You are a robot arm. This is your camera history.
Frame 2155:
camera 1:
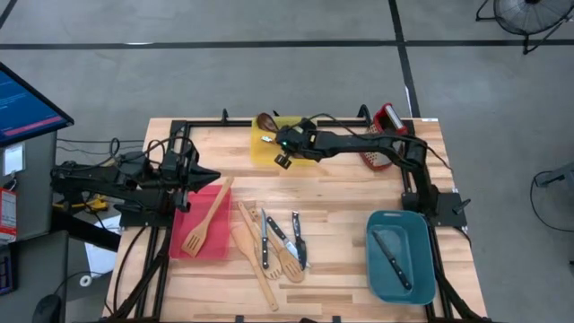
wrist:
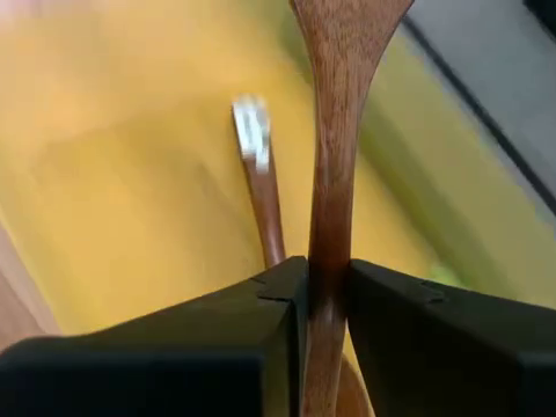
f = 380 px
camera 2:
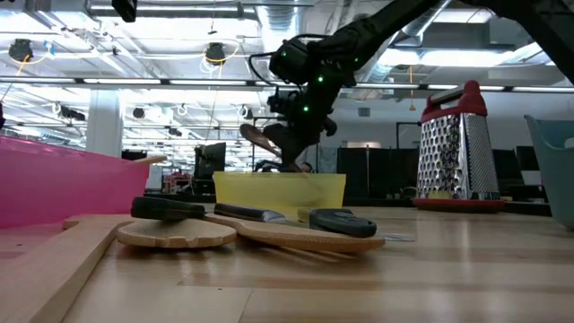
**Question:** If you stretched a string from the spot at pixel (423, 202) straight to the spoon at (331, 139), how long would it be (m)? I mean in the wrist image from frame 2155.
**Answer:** 0.151 metres

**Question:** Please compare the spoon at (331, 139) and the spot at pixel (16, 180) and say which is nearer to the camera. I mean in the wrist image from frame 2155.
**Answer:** The spoon at (331, 139)

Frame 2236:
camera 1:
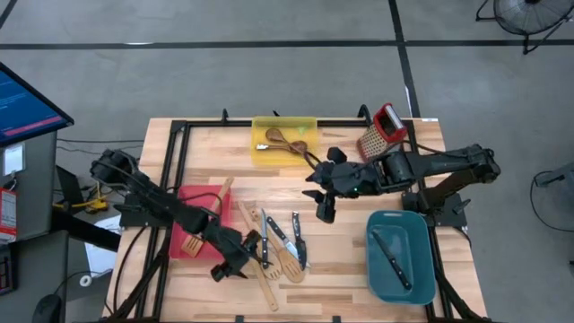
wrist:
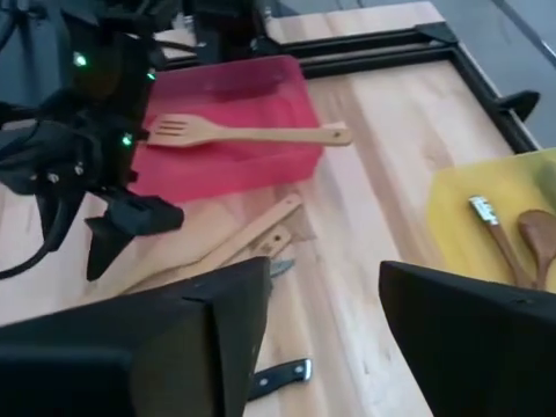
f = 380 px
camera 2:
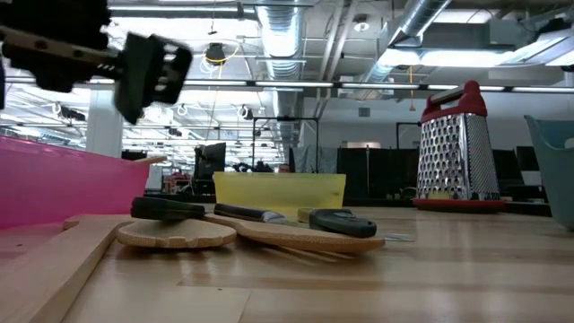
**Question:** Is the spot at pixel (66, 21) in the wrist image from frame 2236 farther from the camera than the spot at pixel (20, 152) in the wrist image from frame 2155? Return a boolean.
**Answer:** True

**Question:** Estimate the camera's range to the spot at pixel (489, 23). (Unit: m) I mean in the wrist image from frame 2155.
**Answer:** 1.877 metres

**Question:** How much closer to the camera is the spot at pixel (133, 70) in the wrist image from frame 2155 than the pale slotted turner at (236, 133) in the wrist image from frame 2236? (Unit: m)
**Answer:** 0.287 metres

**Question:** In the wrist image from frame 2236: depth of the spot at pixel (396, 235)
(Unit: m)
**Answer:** 0.466 metres

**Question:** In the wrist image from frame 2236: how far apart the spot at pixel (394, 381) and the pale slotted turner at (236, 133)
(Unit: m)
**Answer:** 0.353 metres

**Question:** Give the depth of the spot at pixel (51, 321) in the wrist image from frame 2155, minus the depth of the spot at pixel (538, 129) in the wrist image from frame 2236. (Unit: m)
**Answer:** -1.622 metres

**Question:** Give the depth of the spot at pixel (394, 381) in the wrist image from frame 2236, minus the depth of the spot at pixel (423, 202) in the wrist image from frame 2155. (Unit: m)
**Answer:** 0.154 metres

